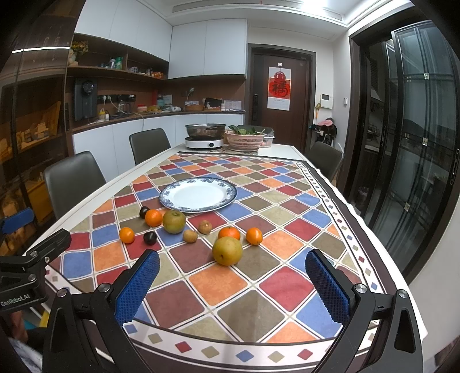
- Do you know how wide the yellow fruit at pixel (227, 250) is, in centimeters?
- Width-wise, the yellow fruit at pixel (227, 250) comes in at 4.7 centimeters.
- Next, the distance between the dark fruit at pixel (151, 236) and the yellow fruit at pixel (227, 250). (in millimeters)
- A straight line from the dark fruit at pixel (151, 236) to the yellow fruit at pixel (227, 250) would be 153 millimeters long.
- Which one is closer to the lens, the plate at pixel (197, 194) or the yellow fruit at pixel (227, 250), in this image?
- Comparing the plate at pixel (197, 194) with the yellow fruit at pixel (227, 250), the nearer to the camera is the yellow fruit.
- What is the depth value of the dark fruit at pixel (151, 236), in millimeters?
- The camera sees the dark fruit at pixel (151, 236) at a depth of 306 millimeters.
